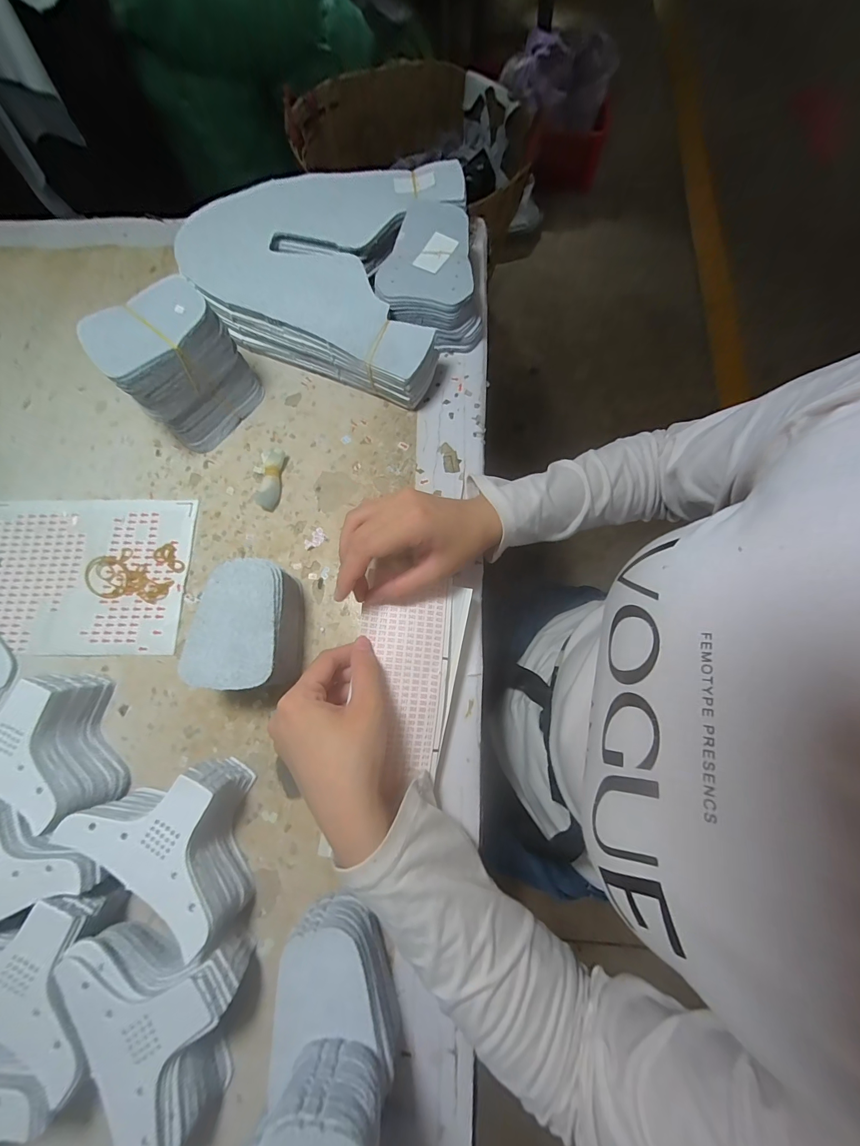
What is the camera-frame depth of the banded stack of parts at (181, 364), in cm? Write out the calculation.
Opposite edges: (89, 315), (219, 444)
Real span across the line of sight ≈ 16.3 cm
Apparent span = sqrt((219 - 89)^2 + (444 - 315)^2) = 183 px
Focal length ≈ 400 px
Distance from the camera = focal length * real span / apparent span = 400 * 16.3 / 183 = 35.6 cm
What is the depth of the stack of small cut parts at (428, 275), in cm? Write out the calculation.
Opposite edges: (421, 200), (440, 351)
Real span across the line of sight ≈ 15.3 cm
Apparent span = sqrt((440 - 421)^2 + (351 - 200)^2) = 152 px
Distance from the camera = focal length * real span / apparent span = 400 * 15.3 / 152 = 40.3 cm
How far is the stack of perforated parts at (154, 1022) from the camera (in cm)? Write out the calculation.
Opposite edges: (137, 923), (137, 1145)
Real span across the line of sight ≈ 14.2 cm
Apparent span = 1145 - 923 = 222 px
Distance from the camera = focal length * real span / apparent span = 400 * 14.2 / 222 = 25.6 cm
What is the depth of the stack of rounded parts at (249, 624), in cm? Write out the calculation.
Opposite edges: (241, 558), (241, 691)
Real span across the line of sight ≈ 10.6 cm
Apparent span = 691 - 558 = 133 px
Distance from the camera = focal length * real span / apparent span = 400 * 10.6 / 133 = 31.9 cm
